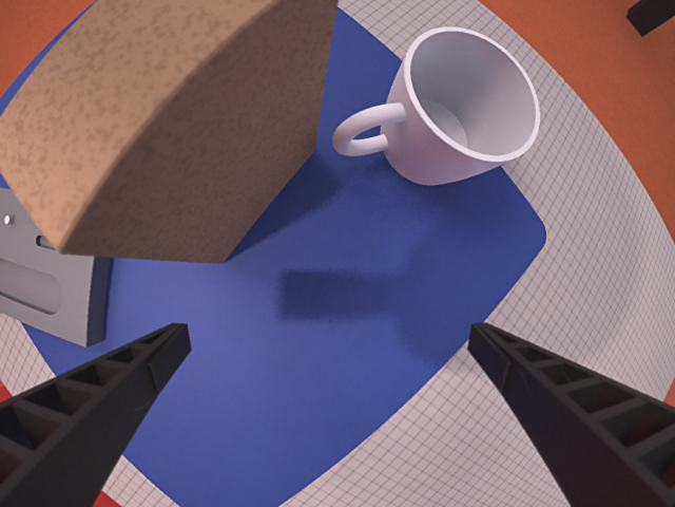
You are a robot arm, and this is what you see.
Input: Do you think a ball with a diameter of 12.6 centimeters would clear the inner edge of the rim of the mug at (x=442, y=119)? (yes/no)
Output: no
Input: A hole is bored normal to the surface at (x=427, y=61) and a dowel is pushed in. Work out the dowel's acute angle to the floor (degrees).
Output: 3°
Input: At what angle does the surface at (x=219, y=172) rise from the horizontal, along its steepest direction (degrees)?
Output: 90°
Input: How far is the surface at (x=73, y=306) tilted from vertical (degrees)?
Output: 90°
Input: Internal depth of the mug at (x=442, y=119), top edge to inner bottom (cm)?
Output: 7.5 centimeters
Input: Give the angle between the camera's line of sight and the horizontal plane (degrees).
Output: 83°
